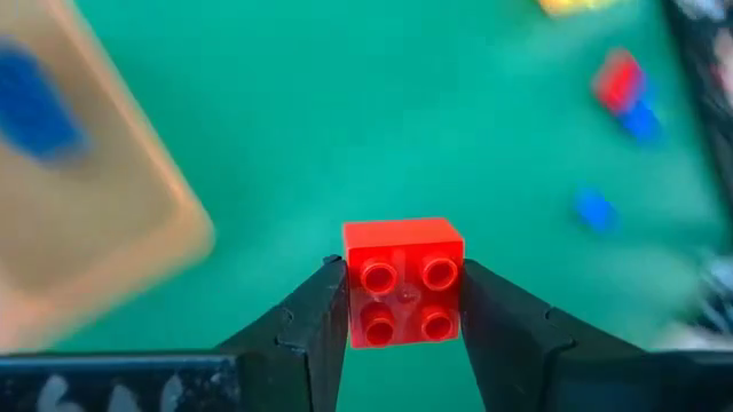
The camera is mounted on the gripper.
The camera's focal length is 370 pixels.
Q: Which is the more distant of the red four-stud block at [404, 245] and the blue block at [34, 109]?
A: the blue block
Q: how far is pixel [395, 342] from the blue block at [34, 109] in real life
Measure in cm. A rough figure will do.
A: 28 centimeters
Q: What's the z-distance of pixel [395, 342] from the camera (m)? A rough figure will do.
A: 0.11 meters
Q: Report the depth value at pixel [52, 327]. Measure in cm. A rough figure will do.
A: 25 centimeters
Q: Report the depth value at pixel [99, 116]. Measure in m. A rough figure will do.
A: 0.27 meters
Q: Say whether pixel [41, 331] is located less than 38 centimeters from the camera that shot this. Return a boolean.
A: true
